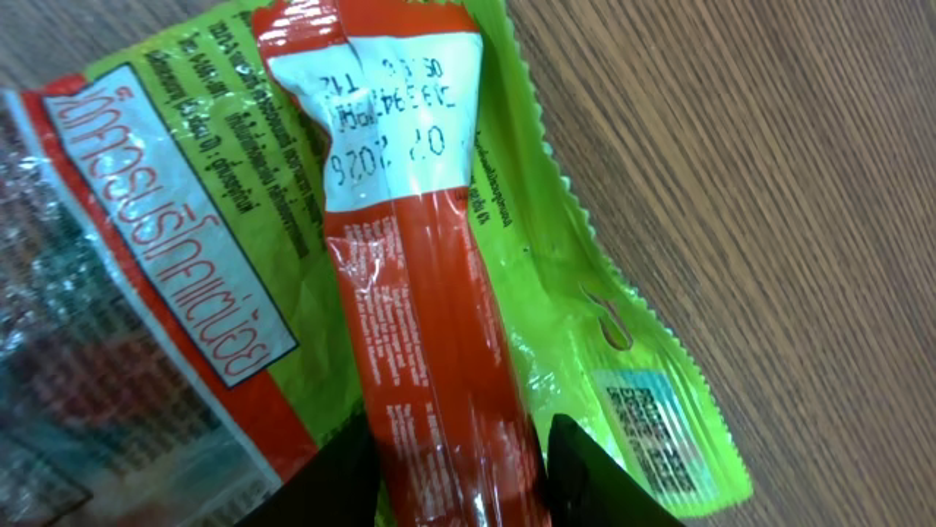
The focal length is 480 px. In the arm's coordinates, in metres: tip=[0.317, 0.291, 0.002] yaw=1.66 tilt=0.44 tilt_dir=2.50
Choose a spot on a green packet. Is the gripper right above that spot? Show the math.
Green packet: at (164, 148)
Spot straight below the gripper: (462, 436)
Error right in the image ≈ -0.046 m
Error up in the image ≈ 0.053 m
Image right, in the arm's axes = (cos(yaw), sin(yaw)) = (cos(1.66), sin(1.66)) = (-0.089, 0.996)
Image up, in the arm's axes = (-sin(yaw), cos(yaw)) = (-0.996, -0.089)
Move = error right * image right + error up * image up = -0.046 * (-0.089, 0.996) + 0.053 * (-0.996, -0.089) = (-0.049, -0.051) m
Target = tip + move = (0.317, 0.291) + (-0.049, -0.051) = (0.268, 0.240) m
Distance to move = sqrt((-0.049)^2 + (-0.051)^2) = 0.071 m
Lined up (within 0.02 m)? 0.071 >= 0.02, so no
